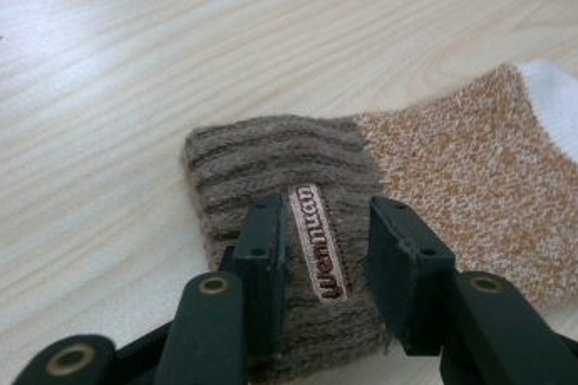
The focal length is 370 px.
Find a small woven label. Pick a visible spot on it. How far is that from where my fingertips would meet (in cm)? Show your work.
Where the fingertips would meet: pixel (329, 225), depth ≈ 11.4 cm
Small woven label: pixel (317, 235), depth ≈ 12.1 cm
Forward = object depth - fingertip depth = 12.1 - 11.4 = 0.7 cm
Right of the fingertips ≈ -0.3 cm
Down from the fingertips ≈ 0.4 cm
Total distance = √(forward² + right² + down²) = √(0.7² + (-0.3)² + 0.4²) = 0.9 cm
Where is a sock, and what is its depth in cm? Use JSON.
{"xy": [516, 159], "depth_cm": 16.9}
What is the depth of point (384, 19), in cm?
21.0
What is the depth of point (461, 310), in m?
0.065
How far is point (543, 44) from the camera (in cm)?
21.6
